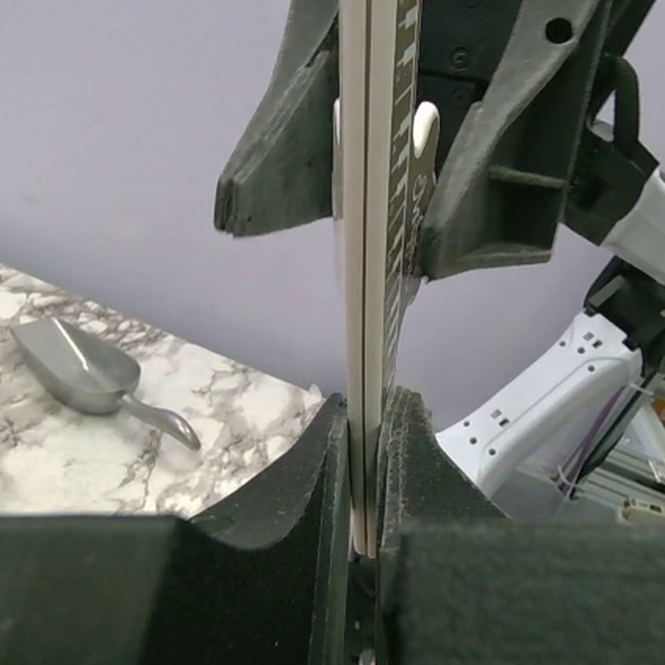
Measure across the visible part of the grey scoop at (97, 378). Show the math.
Physical size: about 19.4 cm
Edges: (12, 336), (188, 424)
Size in pixels = sqrt((188 - 12)^2 + (424 - 336)^2) = 197 px
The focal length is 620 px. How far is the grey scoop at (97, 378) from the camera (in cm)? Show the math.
Depth = focal length * physical size / size in pixels = 620 * 19.4 / 197 = 61.1 cm
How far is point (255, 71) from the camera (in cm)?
66.0
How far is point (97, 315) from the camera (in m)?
0.736
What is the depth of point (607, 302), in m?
0.525
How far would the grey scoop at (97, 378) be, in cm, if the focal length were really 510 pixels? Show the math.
Depth = focal length * physical size / size in pixels = 510 * 19.4 / 197 = 50.2 cm
